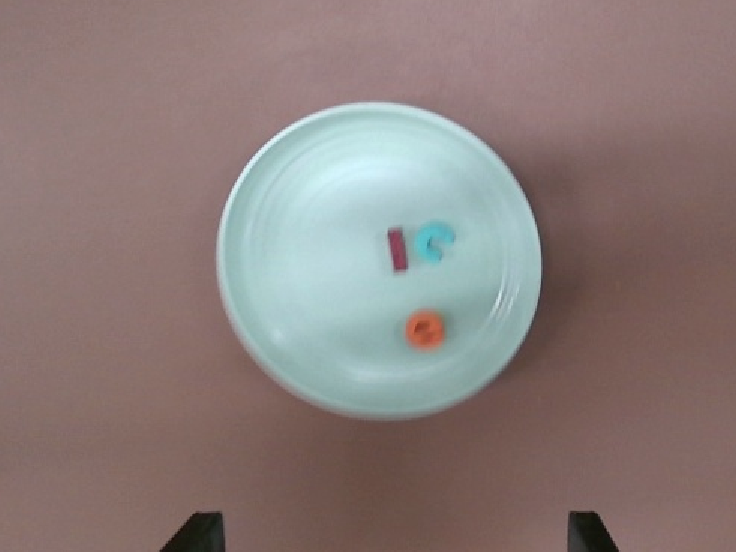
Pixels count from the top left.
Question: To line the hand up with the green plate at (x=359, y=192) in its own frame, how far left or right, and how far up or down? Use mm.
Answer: left 37 millimetres, up 114 millimetres

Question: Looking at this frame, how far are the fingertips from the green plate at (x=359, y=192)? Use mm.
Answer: 236 millimetres

